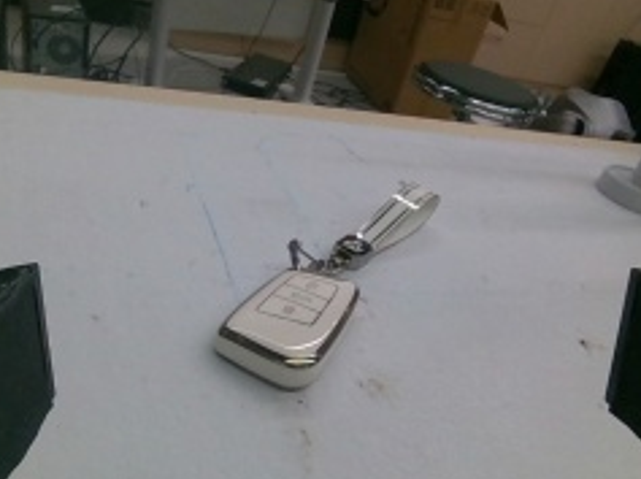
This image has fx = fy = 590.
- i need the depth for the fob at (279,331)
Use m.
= 0.222
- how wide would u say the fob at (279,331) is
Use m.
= 0.038
